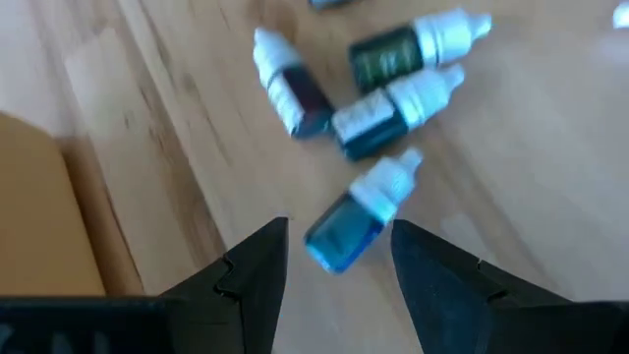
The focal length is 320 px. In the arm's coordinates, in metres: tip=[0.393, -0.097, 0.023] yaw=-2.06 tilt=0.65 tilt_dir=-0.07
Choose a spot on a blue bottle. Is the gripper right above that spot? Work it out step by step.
Blue bottle: pixel (356, 216)
Going straight down, the gripper lands at: (345, 235)
Error right in the picture ≈ 0.004 m
Error up in the picture ≈ 0.005 m
Picture right, in the arm's axes = (cos(yaw), sin(yaw)) = (cos(-2.06), sin(-2.06)) = (-0.470, -0.883)
Picture up, in the arm's axes = (-sin(yaw), cos(yaw)) = (0.883, -0.470)
Move = error right · picture right + error up · picture up = 0.004 · (-0.470, -0.883) + 0.005 · (0.883, -0.470) = (0.003, -0.006) m
New position = tip + move = (0.393, -0.097) + (0.003, -0.006) = (0.396, -0.103) m
Length of the move = √(0.003² + (-0.006)²) = 0.007 m
Lined up (within 0.02 m)? 0.007 < 0.02, so yes
